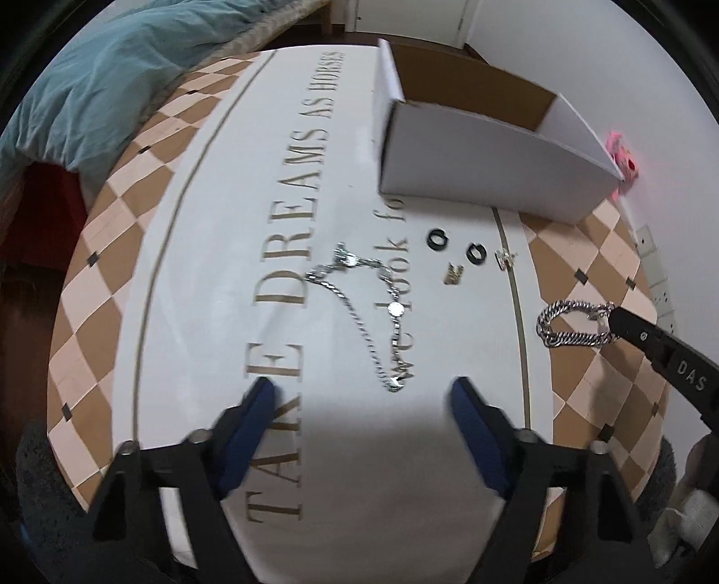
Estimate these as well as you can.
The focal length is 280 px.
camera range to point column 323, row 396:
13 cm.
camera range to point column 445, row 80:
17 cm.
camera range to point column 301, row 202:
16 cm.
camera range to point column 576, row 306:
15 cm.
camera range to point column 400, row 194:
17 cm.
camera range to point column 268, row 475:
11 cm.
